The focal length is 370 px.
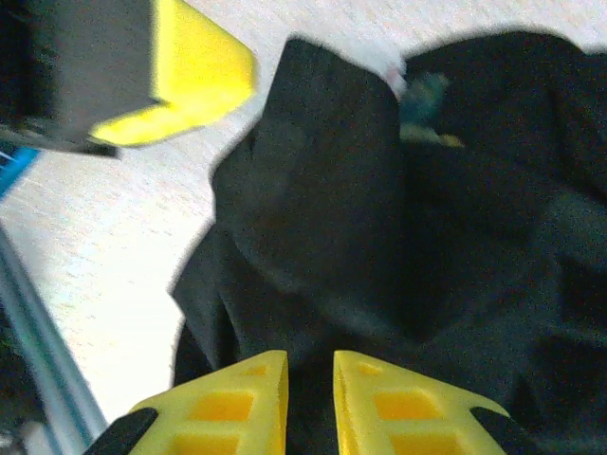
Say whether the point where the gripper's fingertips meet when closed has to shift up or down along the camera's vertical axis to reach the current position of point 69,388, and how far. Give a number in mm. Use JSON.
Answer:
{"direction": "down", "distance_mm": 106}

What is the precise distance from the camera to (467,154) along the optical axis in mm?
185

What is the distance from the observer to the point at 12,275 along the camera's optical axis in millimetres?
432

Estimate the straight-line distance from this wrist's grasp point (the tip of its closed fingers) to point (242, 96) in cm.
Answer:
10.2

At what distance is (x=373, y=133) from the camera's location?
5.95 inches

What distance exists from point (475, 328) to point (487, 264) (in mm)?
30

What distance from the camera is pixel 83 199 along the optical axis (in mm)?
433

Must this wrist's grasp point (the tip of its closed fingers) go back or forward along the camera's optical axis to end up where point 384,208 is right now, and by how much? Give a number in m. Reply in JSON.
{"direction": "forward", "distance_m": 0.053}

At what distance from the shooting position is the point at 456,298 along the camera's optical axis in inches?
6.62

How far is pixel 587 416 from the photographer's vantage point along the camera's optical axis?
0.168 m

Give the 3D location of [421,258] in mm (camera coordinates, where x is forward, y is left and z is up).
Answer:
(178, -56, -13)

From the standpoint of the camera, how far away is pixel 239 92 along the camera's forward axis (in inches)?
5.42

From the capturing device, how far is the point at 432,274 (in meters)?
0.174

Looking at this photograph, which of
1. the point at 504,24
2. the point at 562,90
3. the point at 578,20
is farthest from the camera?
the point at 504,24

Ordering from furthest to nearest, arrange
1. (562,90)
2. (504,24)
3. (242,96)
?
(504,24), (562,90), (242,96)

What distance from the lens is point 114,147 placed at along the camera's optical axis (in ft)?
0.600

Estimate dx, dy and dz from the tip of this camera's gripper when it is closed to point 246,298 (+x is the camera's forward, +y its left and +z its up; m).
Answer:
(0.076, 0.028, 0.004)

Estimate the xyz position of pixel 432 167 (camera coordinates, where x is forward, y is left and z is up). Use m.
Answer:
(0.187, -0.064, 0.032)

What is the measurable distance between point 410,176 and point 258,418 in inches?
6.01

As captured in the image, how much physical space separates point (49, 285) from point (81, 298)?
5.9 centimetres

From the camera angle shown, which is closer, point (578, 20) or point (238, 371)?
point (238, 371)

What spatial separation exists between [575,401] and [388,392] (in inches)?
6.04

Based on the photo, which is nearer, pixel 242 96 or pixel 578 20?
pixel 242 96

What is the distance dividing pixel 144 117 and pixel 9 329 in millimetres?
392

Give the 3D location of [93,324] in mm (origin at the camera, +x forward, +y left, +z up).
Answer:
(347, 199, -88)

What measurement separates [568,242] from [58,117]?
0.213 meters
